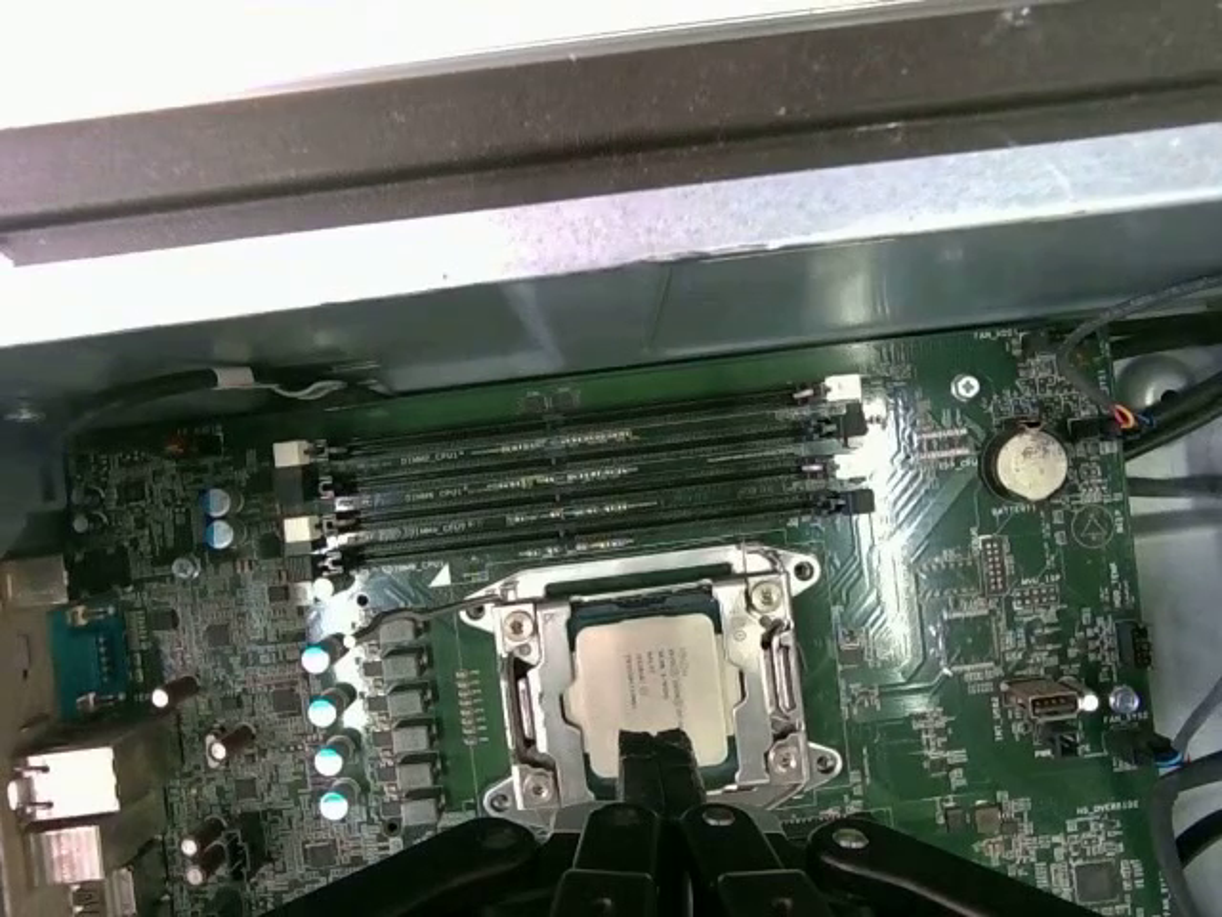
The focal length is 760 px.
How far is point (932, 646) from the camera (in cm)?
21.6
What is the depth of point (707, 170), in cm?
6.6
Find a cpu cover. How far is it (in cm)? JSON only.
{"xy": [539, 703], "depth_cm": 20.9}
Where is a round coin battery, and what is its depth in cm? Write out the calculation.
Location: (1024, 459)
Endpoints: (980, 463), (1068, 463)
Size in the image = 1068 - 980 = 88 px
Actual size ≈ 2.3 cm
Depth = focal length · actual size / size in the image = 760 · 2.3 / 88 = 19.9 cm
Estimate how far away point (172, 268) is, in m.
0.07
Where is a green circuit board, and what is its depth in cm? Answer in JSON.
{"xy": [917, 631], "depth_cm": 21.6}
